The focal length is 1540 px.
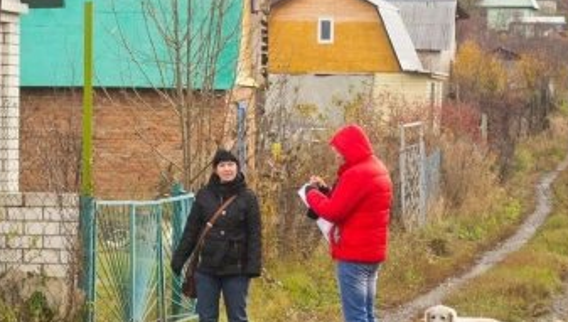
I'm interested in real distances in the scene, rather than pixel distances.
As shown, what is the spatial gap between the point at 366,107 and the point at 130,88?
26.6ft

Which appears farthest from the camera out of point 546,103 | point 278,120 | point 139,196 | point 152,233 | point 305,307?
point 546,103

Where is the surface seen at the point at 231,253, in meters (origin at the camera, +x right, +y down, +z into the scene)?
(-0.40, 0.71, 11.86)

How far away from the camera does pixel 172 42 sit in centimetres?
1855

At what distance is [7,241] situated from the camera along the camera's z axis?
11.6m

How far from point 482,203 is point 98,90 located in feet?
24.1

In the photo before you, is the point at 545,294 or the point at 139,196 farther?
the point at 139,196

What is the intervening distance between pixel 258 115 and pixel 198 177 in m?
3.39

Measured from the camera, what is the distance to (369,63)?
48.5 m

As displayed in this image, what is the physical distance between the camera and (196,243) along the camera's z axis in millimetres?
11946

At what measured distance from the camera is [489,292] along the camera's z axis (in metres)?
17.5

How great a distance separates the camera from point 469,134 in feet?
124

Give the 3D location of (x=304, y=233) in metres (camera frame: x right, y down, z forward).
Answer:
(0.25, 0.89, 18.98)

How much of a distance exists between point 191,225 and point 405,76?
124 ft

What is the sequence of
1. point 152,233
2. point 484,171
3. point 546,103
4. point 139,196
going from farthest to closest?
point 546,103
point 484,171
point 139,196
point 152,233

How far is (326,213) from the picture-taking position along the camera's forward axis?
11.2 m

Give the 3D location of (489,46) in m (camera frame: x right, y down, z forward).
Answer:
(10.30, -5.75, 78.09)

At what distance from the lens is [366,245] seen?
36.7 feet

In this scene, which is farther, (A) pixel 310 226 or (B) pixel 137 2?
(B) pixel 137 2

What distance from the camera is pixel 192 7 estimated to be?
19.5 metres

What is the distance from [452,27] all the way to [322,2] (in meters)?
13.0

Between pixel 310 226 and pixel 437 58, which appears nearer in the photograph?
pixel 310 226

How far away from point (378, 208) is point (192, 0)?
9.47 metres
